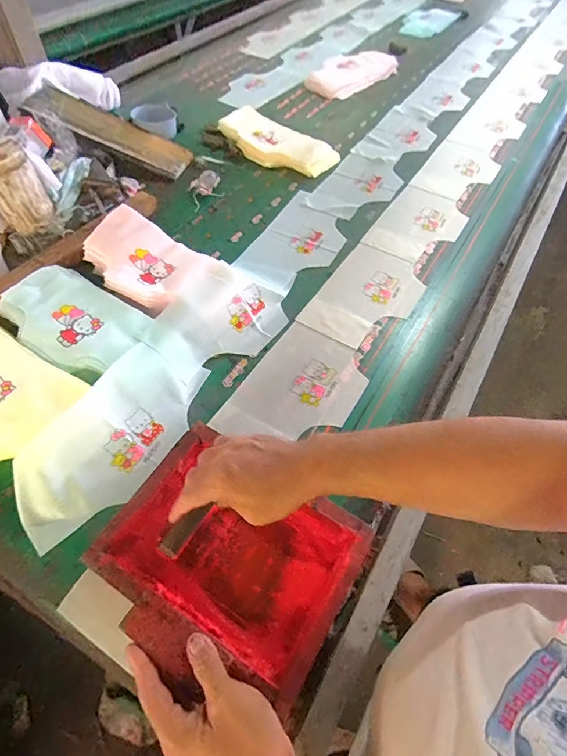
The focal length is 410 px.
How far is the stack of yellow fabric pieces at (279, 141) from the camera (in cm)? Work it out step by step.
Edges: (219, 119), (328, 170)
Actual size ≈ 30.1 cm
Size in pixels = sqrt((328 - 219)^2 + (170 - 119)^2) = 120 px
Depth = focal length * actual size / size in pixels = 410 * 30.1 / 120 = 102.8 cm
